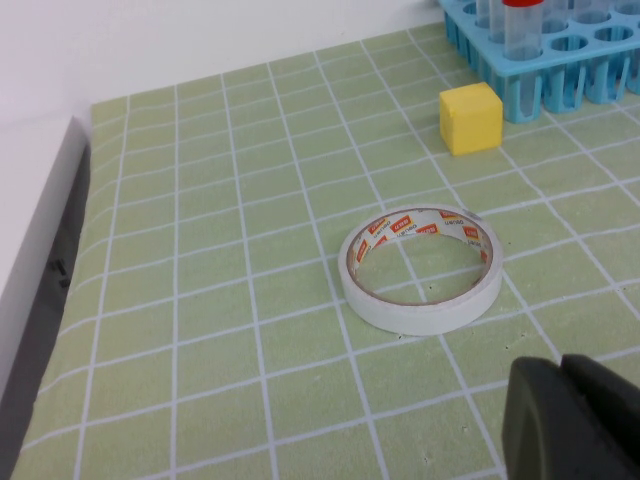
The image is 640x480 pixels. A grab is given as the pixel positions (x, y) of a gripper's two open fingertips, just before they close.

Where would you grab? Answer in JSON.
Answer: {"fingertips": [[322, 280], [377, 275]]}

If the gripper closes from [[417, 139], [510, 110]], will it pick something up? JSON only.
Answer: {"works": false, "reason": "blocked"}

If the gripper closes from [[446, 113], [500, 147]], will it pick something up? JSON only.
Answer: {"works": true}

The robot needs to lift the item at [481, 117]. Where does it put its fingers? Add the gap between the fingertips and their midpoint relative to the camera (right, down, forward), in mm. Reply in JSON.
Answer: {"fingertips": [[430, 144], [518, 130]], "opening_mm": 61, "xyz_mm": [108, -78, 436]}

